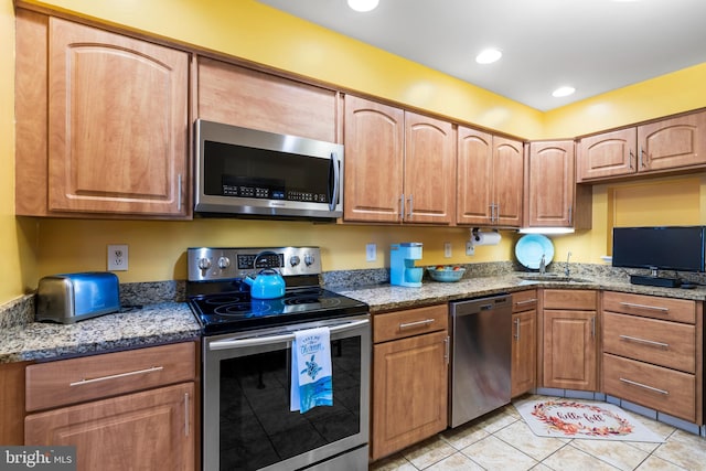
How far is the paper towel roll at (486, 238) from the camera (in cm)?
282.2
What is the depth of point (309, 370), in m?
1.41
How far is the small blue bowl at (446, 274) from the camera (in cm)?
249.2
